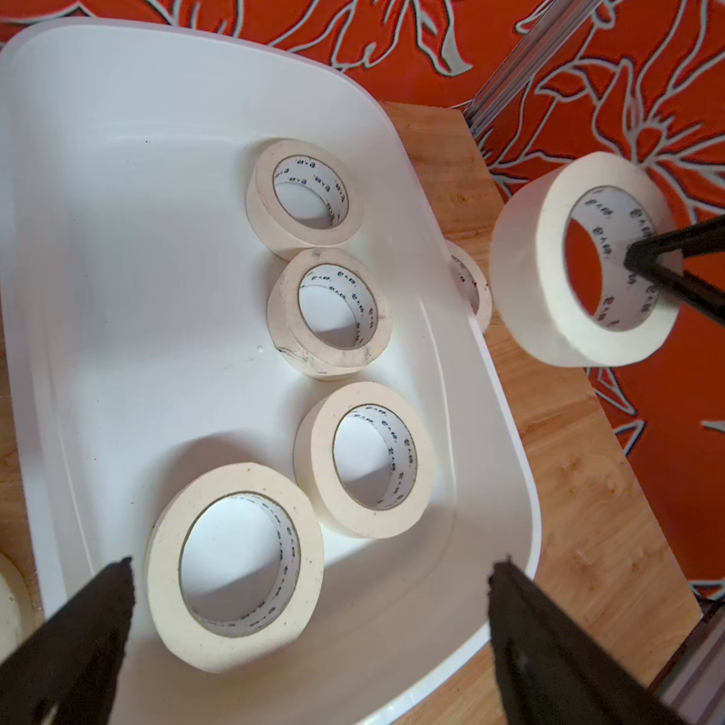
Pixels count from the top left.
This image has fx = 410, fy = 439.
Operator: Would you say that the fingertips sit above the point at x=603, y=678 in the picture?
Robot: Yes.
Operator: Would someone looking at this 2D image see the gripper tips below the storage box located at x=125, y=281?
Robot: Yes.
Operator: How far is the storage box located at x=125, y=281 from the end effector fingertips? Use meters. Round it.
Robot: 0.30 m.
